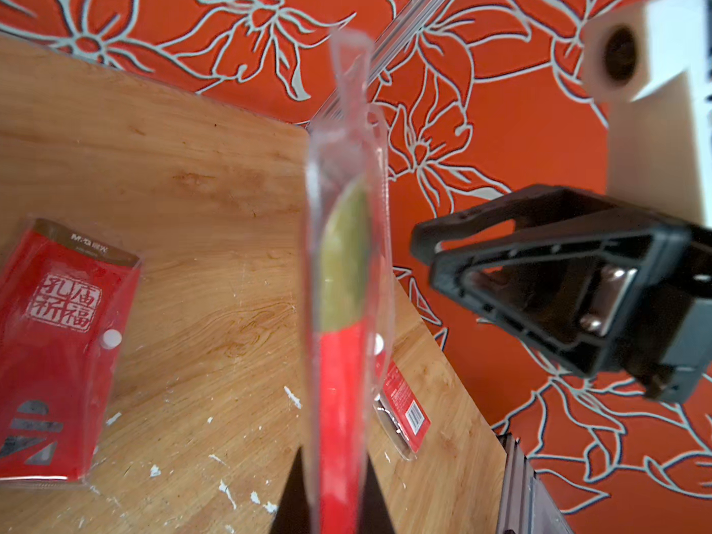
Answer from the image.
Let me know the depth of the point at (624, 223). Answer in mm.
157 millimeters
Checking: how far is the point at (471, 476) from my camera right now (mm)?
501 millimeters
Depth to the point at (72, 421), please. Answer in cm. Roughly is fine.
19 centimeters
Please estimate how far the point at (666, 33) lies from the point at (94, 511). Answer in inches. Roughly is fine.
14 inches
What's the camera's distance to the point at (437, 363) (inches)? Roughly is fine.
24 inches
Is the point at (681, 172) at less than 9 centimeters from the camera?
no
